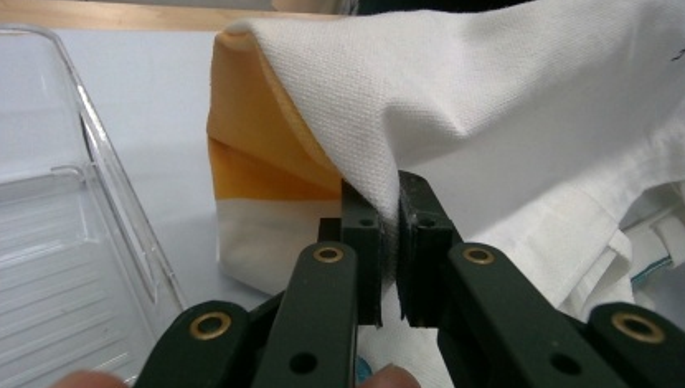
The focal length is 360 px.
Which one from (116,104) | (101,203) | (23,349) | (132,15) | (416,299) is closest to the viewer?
(416,299)

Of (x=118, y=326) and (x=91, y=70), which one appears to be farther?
(x=91, y=70)

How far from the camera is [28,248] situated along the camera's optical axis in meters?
0.163

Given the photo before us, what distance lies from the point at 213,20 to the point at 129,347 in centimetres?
35.5

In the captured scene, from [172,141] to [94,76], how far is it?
0.083 m

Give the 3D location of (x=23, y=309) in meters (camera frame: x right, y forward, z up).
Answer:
(-0.131, 0.147, -0.048)

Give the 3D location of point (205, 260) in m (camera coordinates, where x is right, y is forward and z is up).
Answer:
(-0.071, 0.186, -0.034)

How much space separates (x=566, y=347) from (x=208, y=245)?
176mm

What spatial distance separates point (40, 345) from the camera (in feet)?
0.462

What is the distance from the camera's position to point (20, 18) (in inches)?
11.52

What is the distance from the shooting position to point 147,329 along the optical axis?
15.6 centimetres

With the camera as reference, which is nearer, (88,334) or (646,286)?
(88,334)

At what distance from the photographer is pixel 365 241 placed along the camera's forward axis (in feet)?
0.263

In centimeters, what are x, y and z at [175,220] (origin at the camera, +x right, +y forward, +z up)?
(-9.1, 19.6, -1.4)

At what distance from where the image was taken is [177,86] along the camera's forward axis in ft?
0.896

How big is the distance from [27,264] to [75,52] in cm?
18.4

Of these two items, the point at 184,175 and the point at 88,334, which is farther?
the point at 184,175

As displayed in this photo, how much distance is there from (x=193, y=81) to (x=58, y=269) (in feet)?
0.570

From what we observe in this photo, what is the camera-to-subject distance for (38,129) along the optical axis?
0.209m

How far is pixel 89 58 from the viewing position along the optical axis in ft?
0.869

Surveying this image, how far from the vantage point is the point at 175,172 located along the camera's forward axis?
0.219 metres

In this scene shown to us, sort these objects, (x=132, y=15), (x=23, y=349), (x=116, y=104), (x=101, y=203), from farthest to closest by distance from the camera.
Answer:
(x=132, y=15), (x=116, y=104), (x=101, y=203), (x=23, y=349)

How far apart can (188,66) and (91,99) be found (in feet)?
0.268
